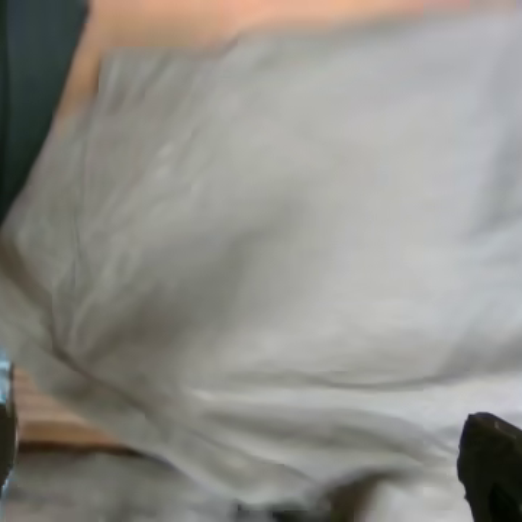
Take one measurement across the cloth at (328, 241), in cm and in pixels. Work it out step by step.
Real size: about 26.6 cm
Endpoints: (328, 32), (328, 486)
Size in the image = 486 - 32 = 454 px
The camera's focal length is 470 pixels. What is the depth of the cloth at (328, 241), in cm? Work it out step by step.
Depth = focal length * real size / size in the image = 470 * 26.6 / 454 = 27.5 cm
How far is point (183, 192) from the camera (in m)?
0.259
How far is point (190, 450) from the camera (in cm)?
27.7
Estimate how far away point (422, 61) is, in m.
0.264
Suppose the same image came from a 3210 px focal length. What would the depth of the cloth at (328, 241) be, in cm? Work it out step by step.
Depth = focal length * real size / size in the image = 3210 * 26.6 / 454 = 188.1 cm
